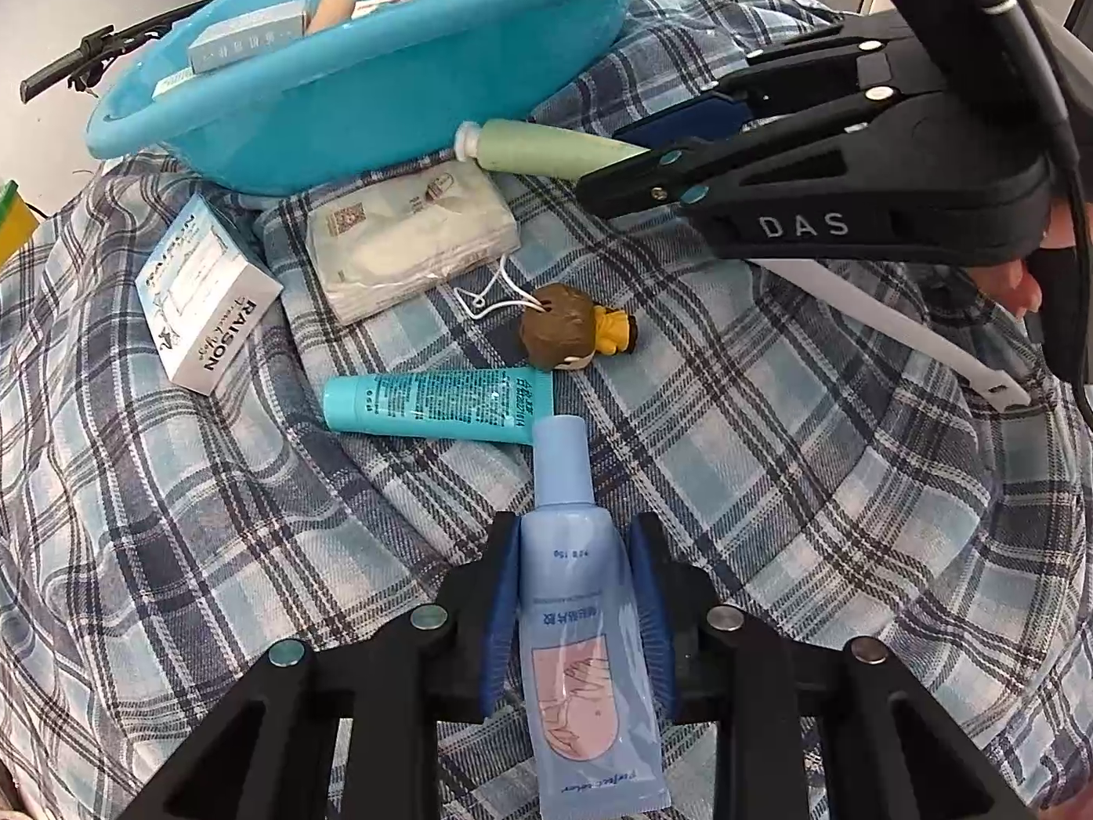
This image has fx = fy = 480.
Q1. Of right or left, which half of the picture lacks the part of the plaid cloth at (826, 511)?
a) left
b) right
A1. a)

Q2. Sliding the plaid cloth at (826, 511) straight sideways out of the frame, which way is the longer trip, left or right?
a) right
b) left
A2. b)

